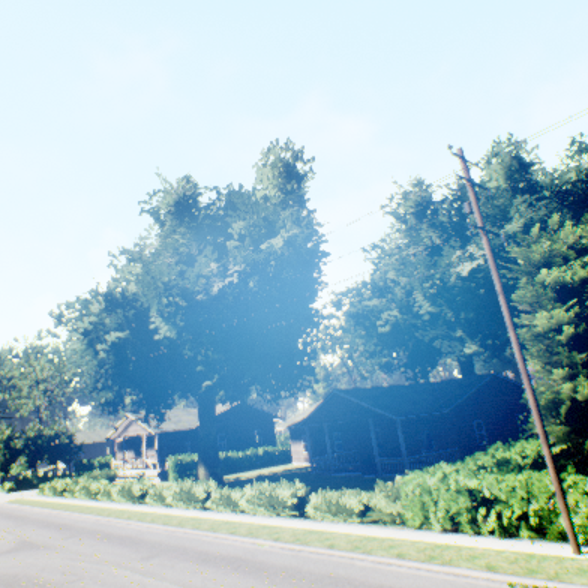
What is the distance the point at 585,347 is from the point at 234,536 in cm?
1900

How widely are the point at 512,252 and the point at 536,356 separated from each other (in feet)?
17.8

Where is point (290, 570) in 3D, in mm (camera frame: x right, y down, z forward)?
(-197, 7961, 14766)

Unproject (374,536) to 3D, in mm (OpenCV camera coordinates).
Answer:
(2608, 8113, 17359)

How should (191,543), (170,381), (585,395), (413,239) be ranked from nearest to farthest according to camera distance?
(191,543), (585,395), (170,381), (413,239)

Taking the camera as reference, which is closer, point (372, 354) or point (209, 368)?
point (209, 368)

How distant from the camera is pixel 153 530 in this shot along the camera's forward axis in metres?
23.1

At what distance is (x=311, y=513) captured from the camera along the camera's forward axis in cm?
2120

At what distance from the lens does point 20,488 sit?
5534cm

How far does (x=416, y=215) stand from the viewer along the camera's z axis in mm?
49294

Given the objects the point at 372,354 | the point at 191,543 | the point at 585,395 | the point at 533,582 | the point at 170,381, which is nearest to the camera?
the point at 533,582

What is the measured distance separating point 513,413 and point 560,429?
46.4 ft

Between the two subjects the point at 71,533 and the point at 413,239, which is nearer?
the point at 71,533

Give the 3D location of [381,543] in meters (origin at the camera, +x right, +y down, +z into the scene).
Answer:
(2.68, 7.84, 16.31)

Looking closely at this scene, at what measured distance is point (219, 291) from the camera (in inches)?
1127

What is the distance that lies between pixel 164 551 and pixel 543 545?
41.8 ft

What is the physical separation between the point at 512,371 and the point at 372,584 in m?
76.7

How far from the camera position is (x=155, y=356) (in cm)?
3193

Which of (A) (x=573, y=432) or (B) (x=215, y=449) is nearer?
(A) (x=573, y=432)

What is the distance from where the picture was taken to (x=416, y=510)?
17.8 m

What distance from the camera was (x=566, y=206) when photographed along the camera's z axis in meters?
60.7

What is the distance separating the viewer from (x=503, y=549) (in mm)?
14464

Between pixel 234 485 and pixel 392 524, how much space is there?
20.6 metres
